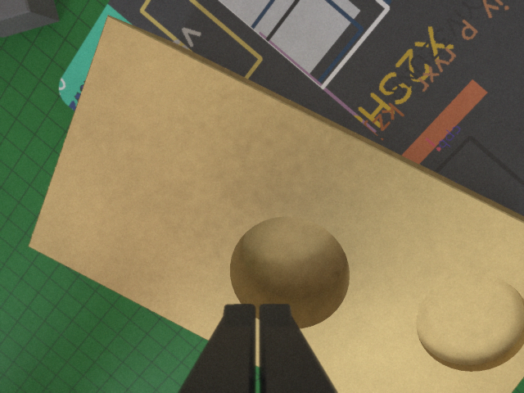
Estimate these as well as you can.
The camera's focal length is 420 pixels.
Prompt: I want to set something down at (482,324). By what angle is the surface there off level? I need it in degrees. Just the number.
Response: 0

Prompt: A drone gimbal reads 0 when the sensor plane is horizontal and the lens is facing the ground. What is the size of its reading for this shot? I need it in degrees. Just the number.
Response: 15

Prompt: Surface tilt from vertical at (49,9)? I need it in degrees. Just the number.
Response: 0

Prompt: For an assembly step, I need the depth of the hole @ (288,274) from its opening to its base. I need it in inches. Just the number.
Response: 1.0

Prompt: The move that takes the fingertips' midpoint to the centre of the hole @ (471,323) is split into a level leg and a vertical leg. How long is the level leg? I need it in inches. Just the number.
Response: 2.9

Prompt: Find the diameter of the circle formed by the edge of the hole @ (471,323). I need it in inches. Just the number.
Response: 1.5

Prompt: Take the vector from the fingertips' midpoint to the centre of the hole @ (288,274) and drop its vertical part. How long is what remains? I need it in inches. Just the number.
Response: 0.2

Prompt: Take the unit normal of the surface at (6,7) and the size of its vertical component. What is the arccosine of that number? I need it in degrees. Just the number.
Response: 0

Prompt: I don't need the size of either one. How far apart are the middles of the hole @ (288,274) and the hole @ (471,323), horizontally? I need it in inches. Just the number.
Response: 2.7

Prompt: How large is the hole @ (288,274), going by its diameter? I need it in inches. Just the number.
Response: 1.8

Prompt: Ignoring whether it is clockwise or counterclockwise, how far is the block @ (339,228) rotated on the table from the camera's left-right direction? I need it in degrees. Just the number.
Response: 26

